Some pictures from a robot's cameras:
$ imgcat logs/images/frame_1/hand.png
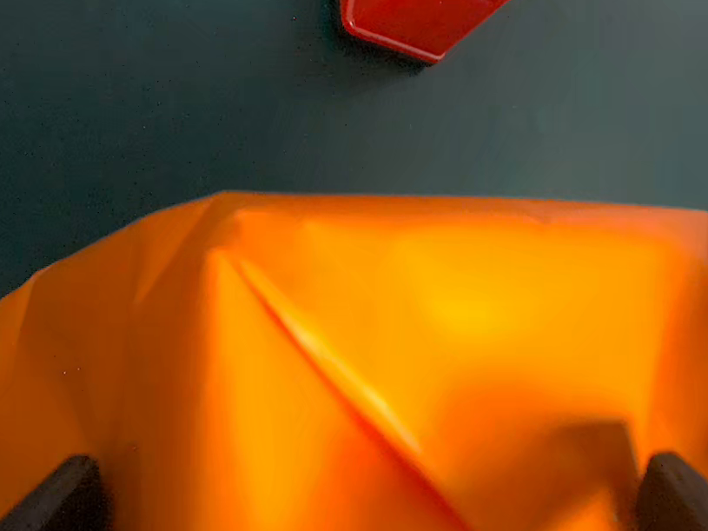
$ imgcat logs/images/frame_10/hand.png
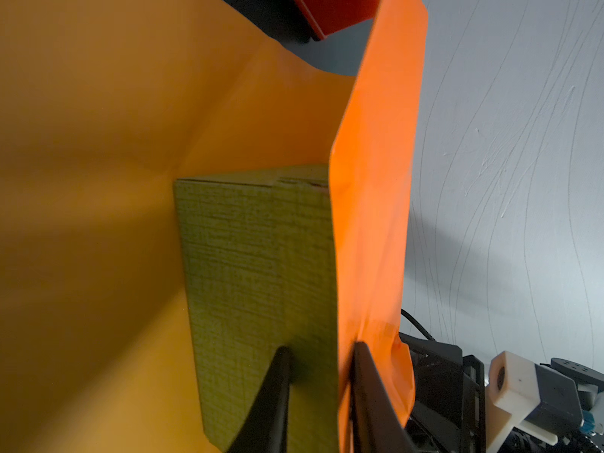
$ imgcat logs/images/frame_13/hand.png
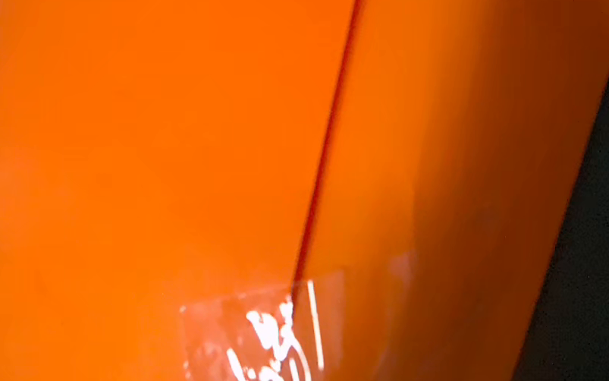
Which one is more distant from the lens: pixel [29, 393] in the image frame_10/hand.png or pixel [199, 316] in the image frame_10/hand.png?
pixel [199, 316] in the image frame_10/hand.png
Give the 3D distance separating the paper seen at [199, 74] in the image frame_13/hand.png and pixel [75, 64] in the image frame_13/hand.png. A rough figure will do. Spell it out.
four centimetres
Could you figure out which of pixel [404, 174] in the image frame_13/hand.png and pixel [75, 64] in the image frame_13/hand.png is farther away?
pixel [75, 64] in the image frame_13/hand.png
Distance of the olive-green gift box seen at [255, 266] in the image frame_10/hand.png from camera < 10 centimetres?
yes
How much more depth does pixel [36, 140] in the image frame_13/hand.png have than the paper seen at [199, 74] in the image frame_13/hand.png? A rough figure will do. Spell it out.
two centimetres
